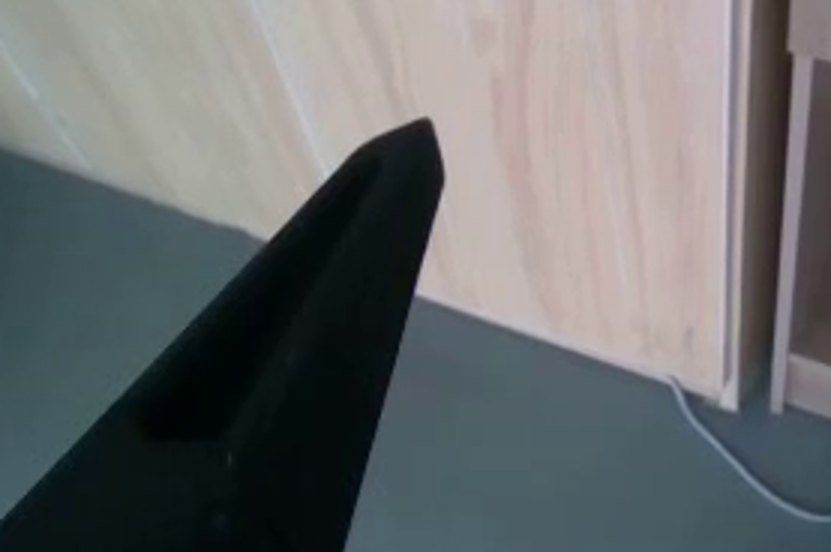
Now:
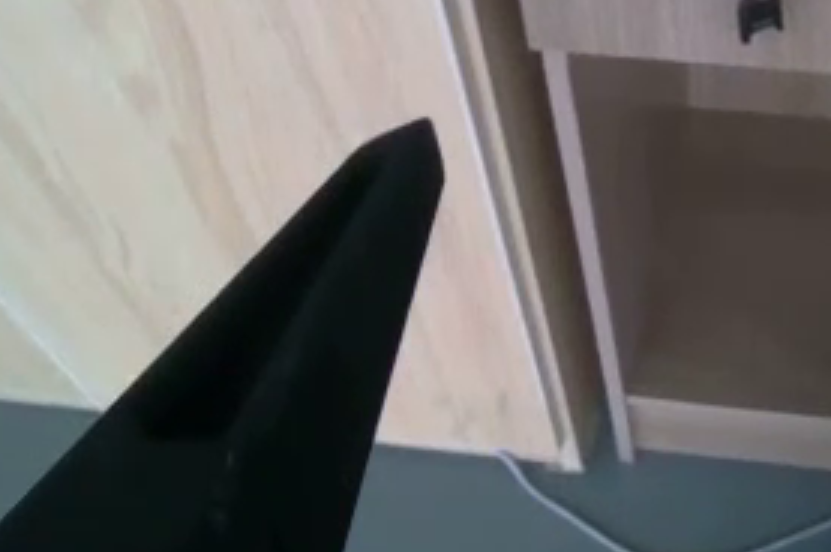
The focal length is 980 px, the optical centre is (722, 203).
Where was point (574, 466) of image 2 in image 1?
[730, 405]
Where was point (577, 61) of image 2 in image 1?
[819, 66]
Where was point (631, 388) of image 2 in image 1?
[795, 348]
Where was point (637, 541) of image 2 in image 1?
[772, 481]
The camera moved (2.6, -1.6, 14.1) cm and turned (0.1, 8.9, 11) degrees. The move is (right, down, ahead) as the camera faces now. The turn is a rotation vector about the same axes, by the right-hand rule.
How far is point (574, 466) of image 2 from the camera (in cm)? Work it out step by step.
Match in image 1: (730, 405)
Lens distortion: small
With the camera's turn undone = (730, 405) rotated by (-0.1, -8.9, -11) degrees = (617, 418)
Shift in y = 418 - 466 = -48 px
Pixels from centre = 418 - 203 = 215 px
Depth = (focal length * move down - pixels from centre * move ahead) / shift = (980 * (-1.6) - 215 * 14.1) / (-48) = (-1568 - 3031.5) / (-48) = -4599.5 / (-48) = 95.8 cm
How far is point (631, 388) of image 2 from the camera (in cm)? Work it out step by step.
Match in image 1: (795, 348)
Lens distortion: small
With the camera's turn undone = (795, 348) rotated by (-0.1, -8.9, -11) degrees = (670, 348)
Shift in y = 348 - 388 = -40 px
Pixels from centre = 348 - 203 = 145 px
Depth = (focal length * move down - pixels from centre * move ahead) / shift = (980 * (-1.6) - 145 * 14.1) / (-40) = (-1568 - 2044.5) / (-40) = -3612.5 / (-40) = 90.3 cm
